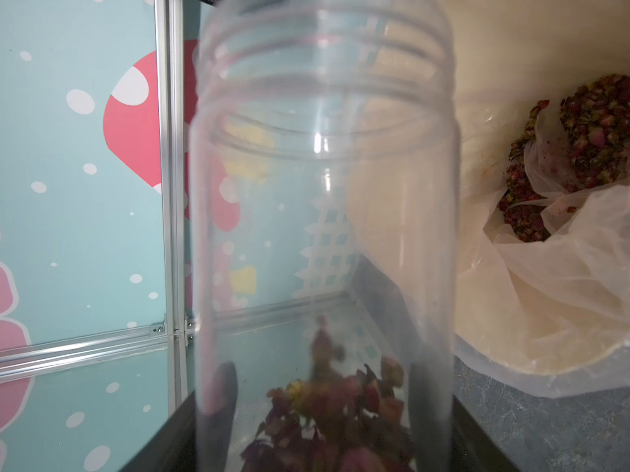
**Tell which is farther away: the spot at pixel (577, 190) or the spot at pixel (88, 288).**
spot at pixel (88, 288)

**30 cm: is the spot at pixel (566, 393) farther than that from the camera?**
no

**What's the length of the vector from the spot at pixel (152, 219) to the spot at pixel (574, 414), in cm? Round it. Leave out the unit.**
64

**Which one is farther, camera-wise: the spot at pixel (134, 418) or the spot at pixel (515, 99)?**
spot at pixel (134, 418)

